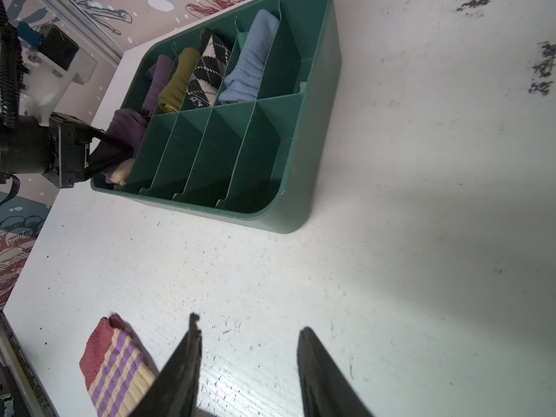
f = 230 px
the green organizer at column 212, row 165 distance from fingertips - 201 mm
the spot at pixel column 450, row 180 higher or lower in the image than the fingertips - higher
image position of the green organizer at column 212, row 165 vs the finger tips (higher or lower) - higher
